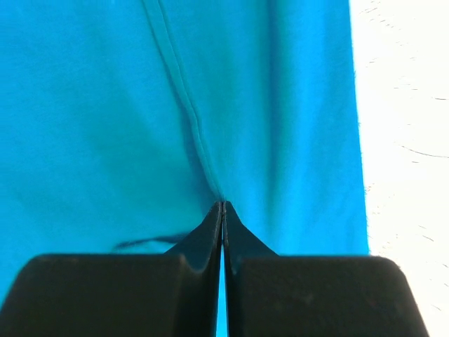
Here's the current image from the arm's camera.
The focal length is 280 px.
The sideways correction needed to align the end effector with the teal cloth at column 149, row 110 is 39mm to the left.
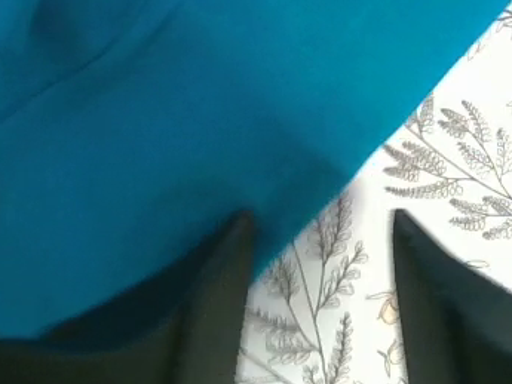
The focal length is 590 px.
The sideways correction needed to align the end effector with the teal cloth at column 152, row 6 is 36mm to the left.
